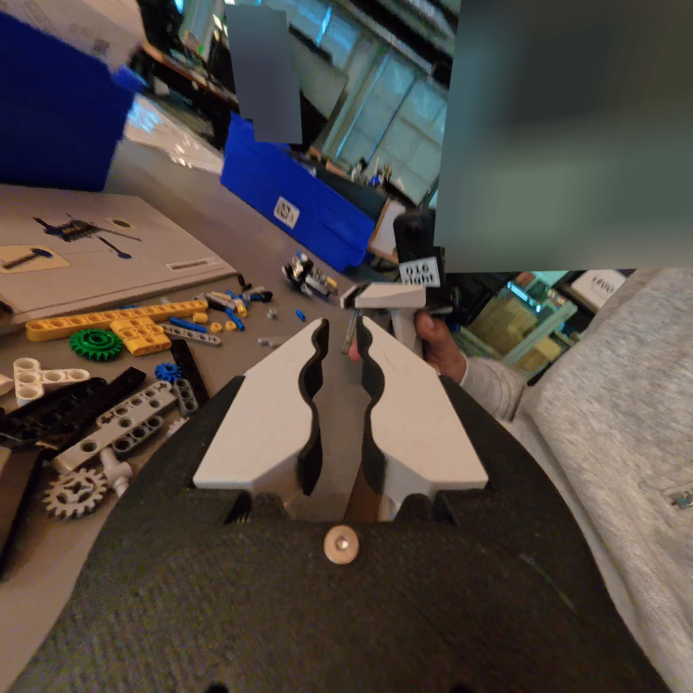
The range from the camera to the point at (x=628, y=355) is 197 mm.
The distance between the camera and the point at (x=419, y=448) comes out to 71 mm.
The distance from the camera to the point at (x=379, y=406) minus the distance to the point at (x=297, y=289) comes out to -282 mm.
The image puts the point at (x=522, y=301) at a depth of 4390 mm.
